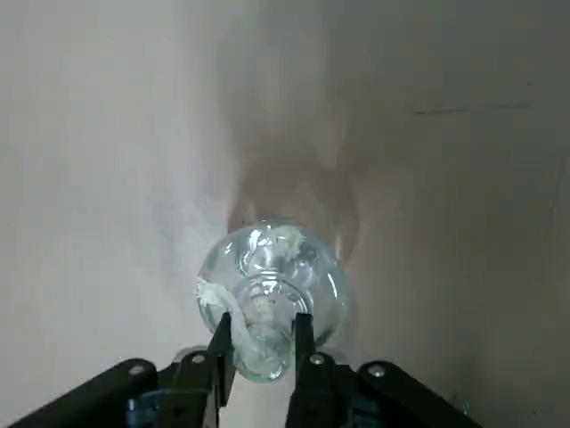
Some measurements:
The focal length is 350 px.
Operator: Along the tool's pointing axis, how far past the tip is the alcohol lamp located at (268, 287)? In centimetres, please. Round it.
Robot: 1
